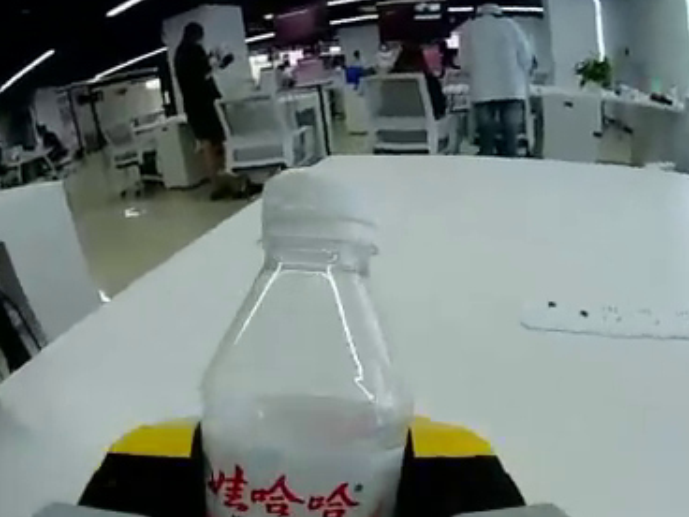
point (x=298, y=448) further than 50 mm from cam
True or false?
True.
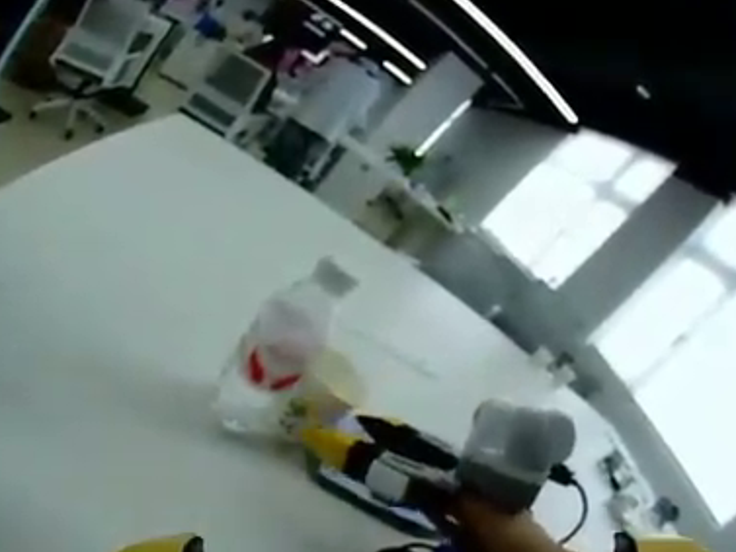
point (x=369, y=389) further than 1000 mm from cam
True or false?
False.
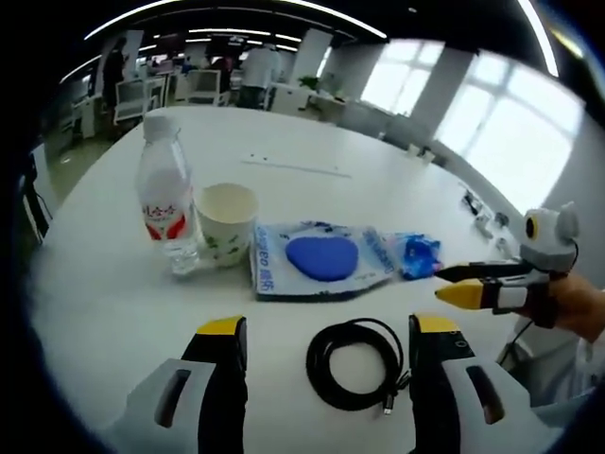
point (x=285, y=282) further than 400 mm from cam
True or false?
False.
